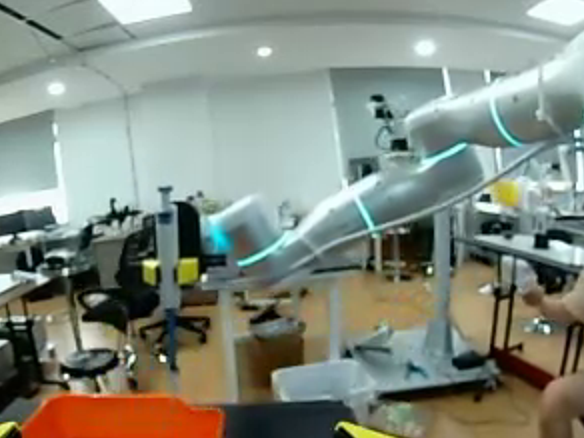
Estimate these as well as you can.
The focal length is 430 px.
Of the spot at pixel column 485, row 241 and the spot at pixel column 339, row 179, the one with the larger depth is the spot at pixel column 339, row 179.
Of the spot at pixel column 525, row 271 and the spot at pixel column 499, row 55, the one with the larger depth is the spot at pixel column 499, row 55.
Of the spot at pixel column 95, row 29 and the spot at pixel column 225, row 69, the one with the larger depth is the spot at pixel column 225, row 69.
The spot at pixel column 21, row 131 has a depth from the camera of 504 cm.
The spot at pixel column 499, row 55 lies at a distance from the spot at pixel column 339, row 179 of about 274 cm.
The spot at pixel column 95, row 29 and the spot at pixel column 225, row 69 are 203 cm apart.
